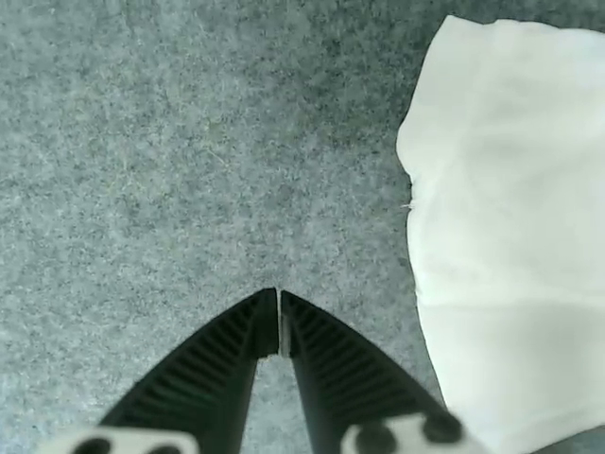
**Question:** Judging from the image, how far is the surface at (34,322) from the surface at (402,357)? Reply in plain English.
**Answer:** The straight-line distance between the surface at (34,322) and the surface at (402,357) is 18.8 centimetres.

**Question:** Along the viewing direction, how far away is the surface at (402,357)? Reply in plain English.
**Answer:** The surface at (402,357) lies at roughly 21.9 centimetres from the camera.

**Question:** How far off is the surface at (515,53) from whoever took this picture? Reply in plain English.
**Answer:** The image puts the surface at (515,53) at a depth of 17.0 centimetres.

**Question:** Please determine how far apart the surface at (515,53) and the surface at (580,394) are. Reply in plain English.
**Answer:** Measured in 3D, the distance from the surface at (515,53) to the surface at (580,394) is 17.6 centimetres.

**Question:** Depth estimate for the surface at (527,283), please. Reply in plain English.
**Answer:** The surface at (527,283) sits 19.9 centimetres from the camera.

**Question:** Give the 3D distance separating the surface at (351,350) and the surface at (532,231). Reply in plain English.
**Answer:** Going straight from the surface at (351,350) to the surface at (532,231) covers 13.1 centimetres.

